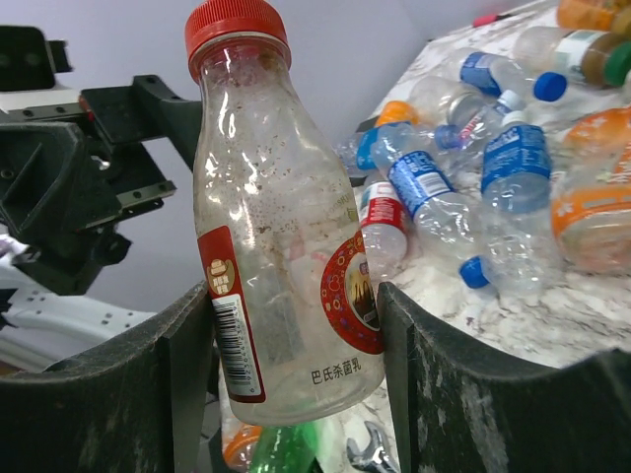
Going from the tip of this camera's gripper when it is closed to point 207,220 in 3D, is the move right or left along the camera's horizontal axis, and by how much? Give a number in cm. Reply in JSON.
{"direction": "left", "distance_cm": 3.0}

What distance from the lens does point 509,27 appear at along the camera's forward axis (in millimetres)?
642

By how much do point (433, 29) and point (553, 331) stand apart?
0.775 meters

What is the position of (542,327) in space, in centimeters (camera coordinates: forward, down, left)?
(31.6, 7.3, -18.5)

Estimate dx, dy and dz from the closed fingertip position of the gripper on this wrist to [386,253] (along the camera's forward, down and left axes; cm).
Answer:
(30.1, -0.3, -8.5)

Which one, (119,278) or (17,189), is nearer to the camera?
(17,189)

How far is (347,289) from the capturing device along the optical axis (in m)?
0.121

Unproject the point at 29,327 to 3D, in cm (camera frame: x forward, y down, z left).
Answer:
(52.9, 12.2, 40.2)

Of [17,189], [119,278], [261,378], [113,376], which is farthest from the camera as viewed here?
[119,278]

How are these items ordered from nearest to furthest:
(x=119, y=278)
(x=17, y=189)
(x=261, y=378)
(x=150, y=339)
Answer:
1. (x=150, y=339)
2. (x=261, y=378)
3. (x=17, y=189)
4. (x=119, y=278)

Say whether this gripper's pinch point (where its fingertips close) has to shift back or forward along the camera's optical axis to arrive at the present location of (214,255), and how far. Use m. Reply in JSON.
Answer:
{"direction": "back", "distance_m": 0.028}

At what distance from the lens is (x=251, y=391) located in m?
0.117

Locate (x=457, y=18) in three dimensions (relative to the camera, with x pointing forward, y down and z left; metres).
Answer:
(0.783, -0.453, -0.285)

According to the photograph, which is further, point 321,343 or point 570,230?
point 570,230

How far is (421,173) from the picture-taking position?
1.408ft

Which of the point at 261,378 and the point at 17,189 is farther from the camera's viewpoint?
the point at 17,189

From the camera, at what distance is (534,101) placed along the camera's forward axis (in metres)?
0.456

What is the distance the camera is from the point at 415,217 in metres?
0.418

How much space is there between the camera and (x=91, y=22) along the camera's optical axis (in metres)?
0.646

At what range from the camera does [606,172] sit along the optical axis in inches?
11.69

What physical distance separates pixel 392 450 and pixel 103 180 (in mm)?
321

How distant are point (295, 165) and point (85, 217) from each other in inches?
6.73

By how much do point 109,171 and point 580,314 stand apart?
14.59 inches

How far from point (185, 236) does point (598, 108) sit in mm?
707

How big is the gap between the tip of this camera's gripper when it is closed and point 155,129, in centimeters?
21.8

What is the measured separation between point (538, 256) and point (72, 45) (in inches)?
30.04

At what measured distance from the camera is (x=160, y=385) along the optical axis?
0.078m
